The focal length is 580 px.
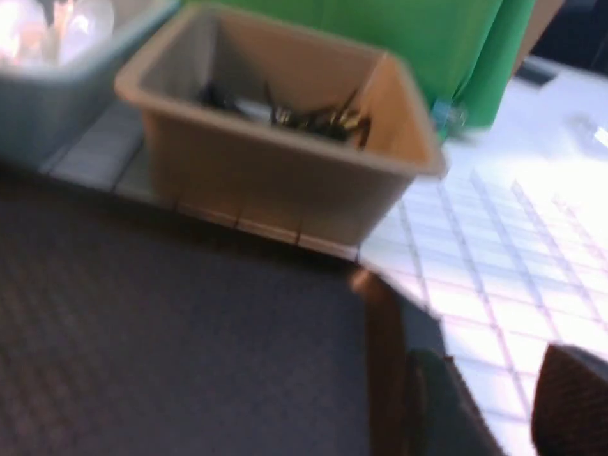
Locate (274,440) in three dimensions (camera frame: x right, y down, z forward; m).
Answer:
(-0.014, 0.099, 0.268)

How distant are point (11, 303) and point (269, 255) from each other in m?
0.163

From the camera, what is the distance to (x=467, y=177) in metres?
0.625

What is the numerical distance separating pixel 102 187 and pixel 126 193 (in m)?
0.017

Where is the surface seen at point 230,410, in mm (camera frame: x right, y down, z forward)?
(-35, 88, 276)

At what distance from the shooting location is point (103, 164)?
0.448 metres

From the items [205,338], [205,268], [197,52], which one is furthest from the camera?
[197,52]

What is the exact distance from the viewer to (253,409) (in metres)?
0.280

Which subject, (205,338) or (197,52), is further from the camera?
(197,52)

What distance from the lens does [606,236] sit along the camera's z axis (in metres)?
0.586

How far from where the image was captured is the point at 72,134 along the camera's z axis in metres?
0.454

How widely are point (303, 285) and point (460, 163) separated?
34.9cm

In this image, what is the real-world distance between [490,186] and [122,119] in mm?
378

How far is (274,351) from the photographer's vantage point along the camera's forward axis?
318mm

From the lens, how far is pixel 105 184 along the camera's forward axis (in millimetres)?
425

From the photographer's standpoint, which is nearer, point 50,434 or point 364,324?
point 50,434

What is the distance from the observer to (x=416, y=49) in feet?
2.060

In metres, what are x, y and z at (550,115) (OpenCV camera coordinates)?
(0.387, -0.176, 0.932)

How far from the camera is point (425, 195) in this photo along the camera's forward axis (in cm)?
56.3

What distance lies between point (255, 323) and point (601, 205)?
1.586ft

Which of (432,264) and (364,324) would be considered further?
(432,264)

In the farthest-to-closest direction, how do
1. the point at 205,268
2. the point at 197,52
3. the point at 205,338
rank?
the point at 197,52 → the point at 205,268 → the point at 205,338

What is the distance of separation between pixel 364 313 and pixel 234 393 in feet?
0.375
